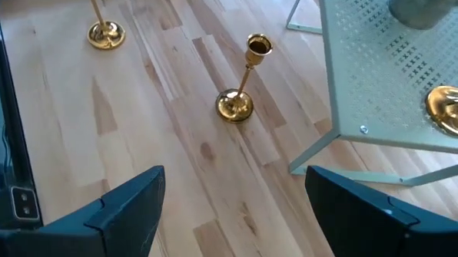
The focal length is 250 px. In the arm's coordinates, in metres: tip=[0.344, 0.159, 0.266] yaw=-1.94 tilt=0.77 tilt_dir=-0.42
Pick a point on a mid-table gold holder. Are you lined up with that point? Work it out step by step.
Mid-table gold holder: at (441, 100)
Spot straight below the gripper: (213, 219)
Error right in the image ~ 0.265 m
Error up in the image ~ 0.126 m
Image right, in the arm's axes = (cos(yaw), sin(yaw)) = (cos(-1.94), sin(-1.94)) = (-0.361, -0.933)
Image up, in the arm's axes = (-sin(yaw), cos(yaw)) = (0.933, -0.361)
Move = error right * image right + error up * image up = 0.265 * (-0.361, -0.933) + 0.126 * (0.933, -0.361) = (0.022, -0.293) m
Goal = tip + move = (0.344, 0.159) + (0.022, -0.293) = (0.366, -0.134) m
Length of the move = sqrt(0.022**2 + (-0.293)**2) = 0.294 m
Lined up (within 0.02 m)? 0.294 >= 0.02, so no
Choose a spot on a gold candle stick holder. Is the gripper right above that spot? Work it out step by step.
Gold candle stick holder: at (233, 101)
Spot straight below the gripper: (213, 219)
Error right in the image ~ 0.029 m
Error up in the image ~ 0.190 m
Image right, in the arm's axes = (cos(yaw), sin(yaw)) = (cos(-1.94), sin(-1.94)) = (-0.361, -0.933)
Image up, in the arm's axes = (-sin(yaw), cos(yaw)) = (0.933, -0.361)
Move = error right * image right + error up * image up = 0.029 * (-0.361, -0.933) + 0.190 * (0.933, -0.361) = (0.167, -0.096) m
Goal = tip + move = (0.344, 0.159) + (0.167, -0.096) = (0.511, 0.063) m
Length of the move = sqrt(0.167**2 + (-0.096)**2) = 0.193 m
Lined up (within 0.02 m)? 0.193 >= 0.02, so no
